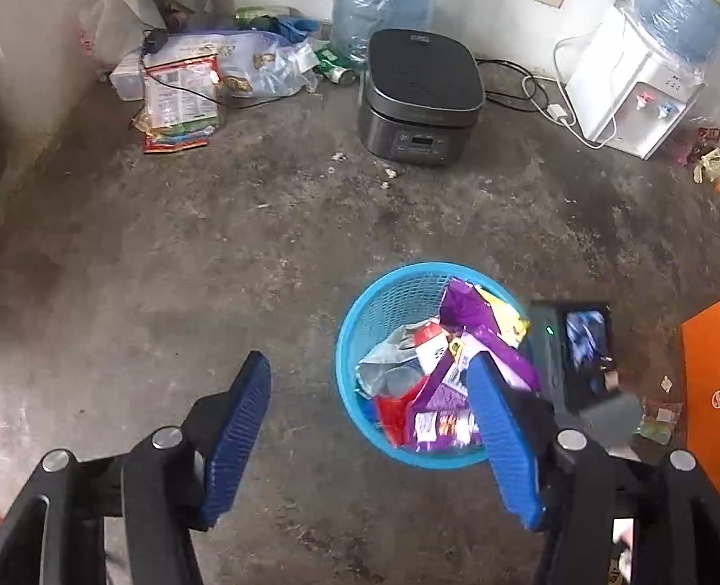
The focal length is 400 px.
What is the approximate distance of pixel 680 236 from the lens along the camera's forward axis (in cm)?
88.6

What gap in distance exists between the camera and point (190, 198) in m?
0.76

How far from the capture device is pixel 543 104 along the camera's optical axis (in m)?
1.01

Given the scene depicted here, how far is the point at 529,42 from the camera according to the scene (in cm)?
97.2

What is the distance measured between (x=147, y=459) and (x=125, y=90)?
3.514ft

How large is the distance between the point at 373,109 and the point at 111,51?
29.27 inches

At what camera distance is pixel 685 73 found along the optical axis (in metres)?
0.65

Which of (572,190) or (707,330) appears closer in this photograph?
(707,330)

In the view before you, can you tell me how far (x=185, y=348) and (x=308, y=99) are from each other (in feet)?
2.12

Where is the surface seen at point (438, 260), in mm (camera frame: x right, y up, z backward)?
(152, 61, -764)

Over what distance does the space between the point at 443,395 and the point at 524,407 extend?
38.3cm

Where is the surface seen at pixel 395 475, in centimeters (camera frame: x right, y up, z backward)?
(5.7, -30.0, -60.8)

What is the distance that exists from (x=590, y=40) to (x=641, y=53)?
286 millimetres

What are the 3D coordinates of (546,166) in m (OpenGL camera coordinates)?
(0.472, 0.311, -0.902)

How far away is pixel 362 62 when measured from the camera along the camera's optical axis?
88.3cm

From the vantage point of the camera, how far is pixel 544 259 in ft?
2.61

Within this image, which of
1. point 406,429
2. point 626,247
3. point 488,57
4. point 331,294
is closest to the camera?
point 406,429

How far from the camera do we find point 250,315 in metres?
0.69

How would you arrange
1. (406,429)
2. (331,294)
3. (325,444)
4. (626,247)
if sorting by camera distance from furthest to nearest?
(626,247) > (331,294) > (325,444) > (406,429)

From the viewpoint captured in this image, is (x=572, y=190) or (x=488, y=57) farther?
(x=488, y=57)

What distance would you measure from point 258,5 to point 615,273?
1.27 meters

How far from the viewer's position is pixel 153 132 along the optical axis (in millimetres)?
796

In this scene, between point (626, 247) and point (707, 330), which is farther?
point (626, 247)
